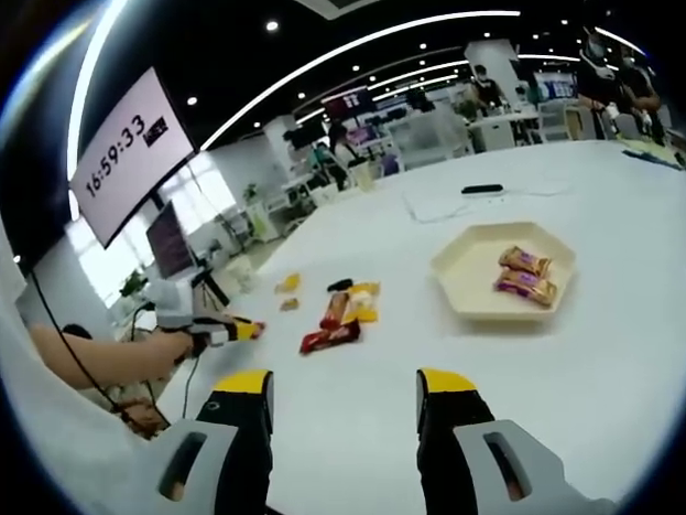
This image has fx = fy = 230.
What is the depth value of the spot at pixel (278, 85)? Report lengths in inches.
123.1 inches.
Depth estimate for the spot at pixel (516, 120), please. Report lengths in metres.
Somewhere near 1.884 metres.
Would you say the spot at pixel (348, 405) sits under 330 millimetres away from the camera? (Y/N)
Y.
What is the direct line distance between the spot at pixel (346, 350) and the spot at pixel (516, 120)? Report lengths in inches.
About 126.3 inches, straight-line.
